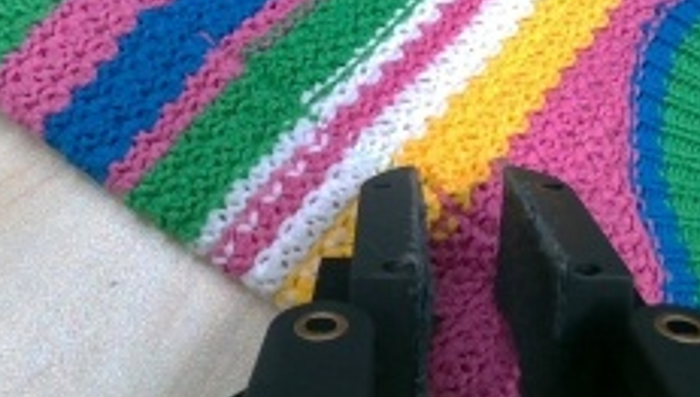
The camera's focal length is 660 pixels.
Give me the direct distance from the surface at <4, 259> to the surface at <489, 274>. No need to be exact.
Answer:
0.08 metres
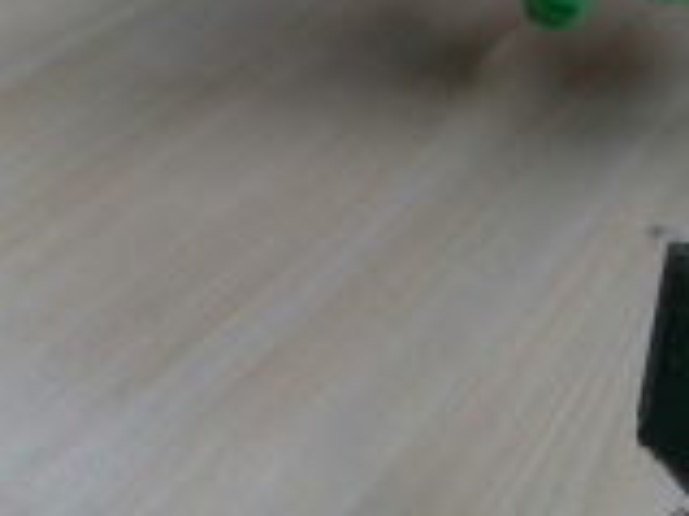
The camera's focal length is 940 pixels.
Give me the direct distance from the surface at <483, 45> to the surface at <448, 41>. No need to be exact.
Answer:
0.01 metres
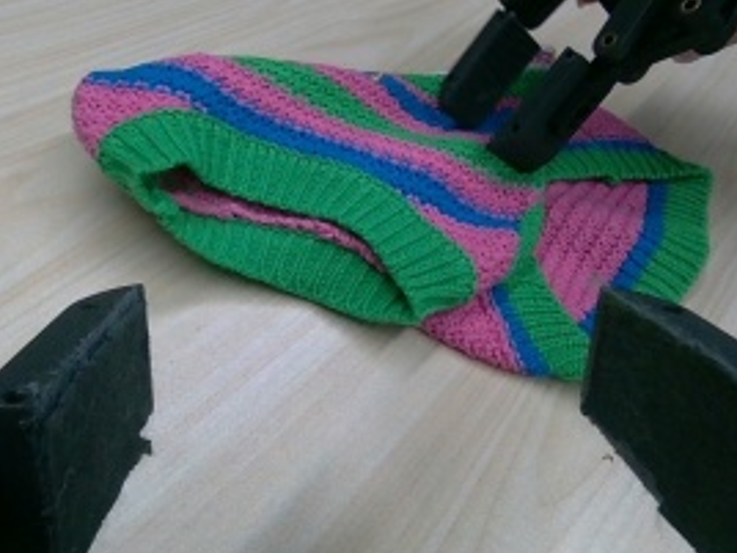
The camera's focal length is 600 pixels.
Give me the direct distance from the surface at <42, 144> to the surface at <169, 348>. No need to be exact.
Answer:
0.10 metres
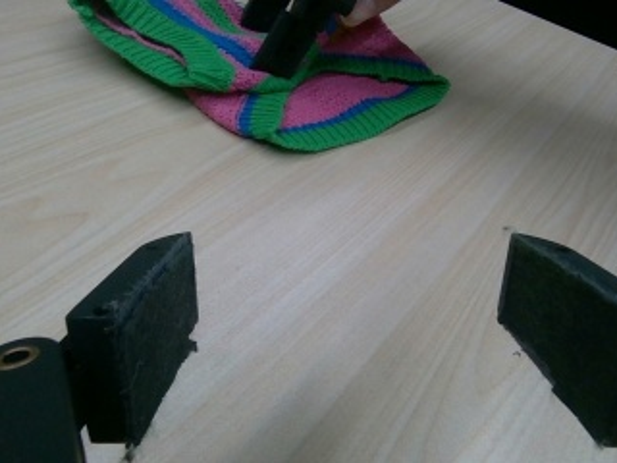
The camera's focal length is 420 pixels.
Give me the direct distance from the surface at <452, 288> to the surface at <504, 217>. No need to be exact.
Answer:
0.06 metres
